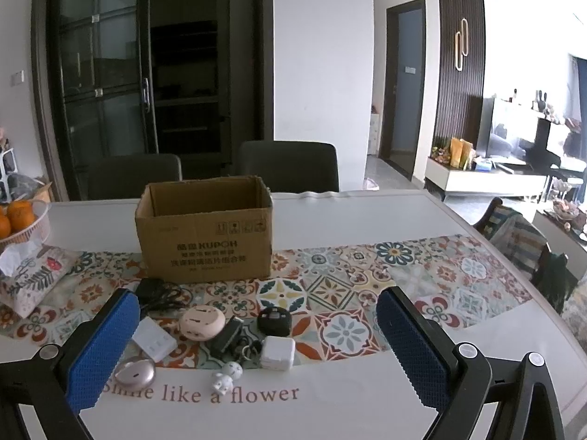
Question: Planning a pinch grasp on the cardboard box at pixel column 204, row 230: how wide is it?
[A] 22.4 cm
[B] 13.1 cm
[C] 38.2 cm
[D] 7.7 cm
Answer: A

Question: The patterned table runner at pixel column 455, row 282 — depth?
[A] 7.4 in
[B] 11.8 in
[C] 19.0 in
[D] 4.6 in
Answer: C

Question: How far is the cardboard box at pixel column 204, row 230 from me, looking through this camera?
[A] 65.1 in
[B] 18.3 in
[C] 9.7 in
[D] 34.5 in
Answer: B

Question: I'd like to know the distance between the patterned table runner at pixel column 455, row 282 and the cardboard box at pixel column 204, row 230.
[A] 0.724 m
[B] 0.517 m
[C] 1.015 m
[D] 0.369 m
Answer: B

